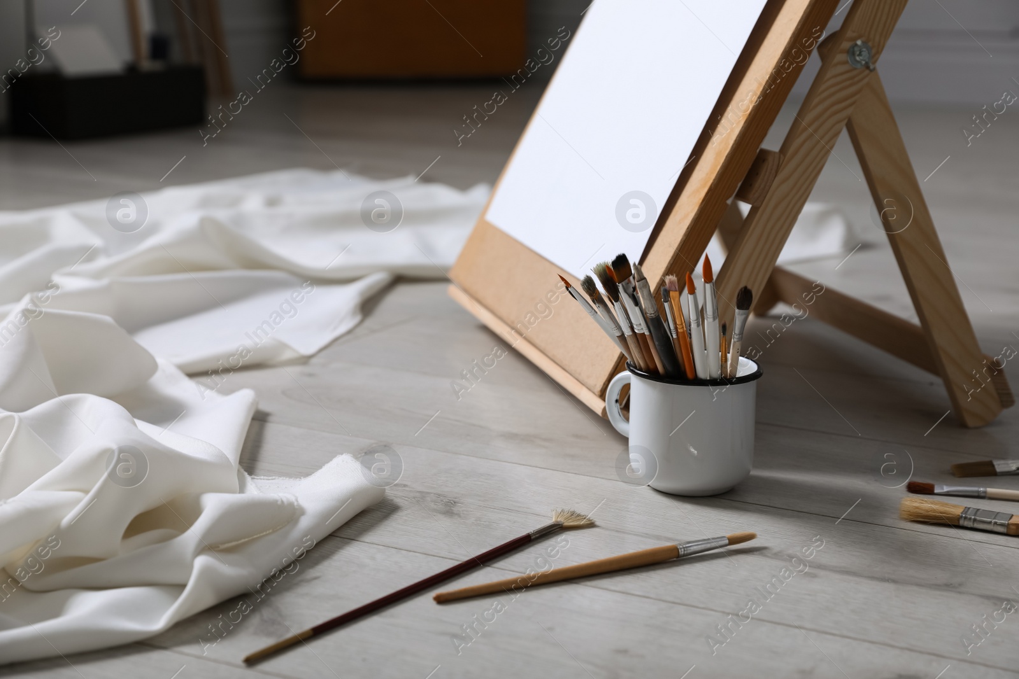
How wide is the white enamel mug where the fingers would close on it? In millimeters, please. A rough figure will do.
76mm
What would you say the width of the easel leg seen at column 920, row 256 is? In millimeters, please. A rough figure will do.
34mm
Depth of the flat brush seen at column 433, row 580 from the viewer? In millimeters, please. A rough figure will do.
901mm
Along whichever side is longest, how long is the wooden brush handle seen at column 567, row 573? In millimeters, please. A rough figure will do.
154mm
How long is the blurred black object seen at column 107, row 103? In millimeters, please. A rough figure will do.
364mm
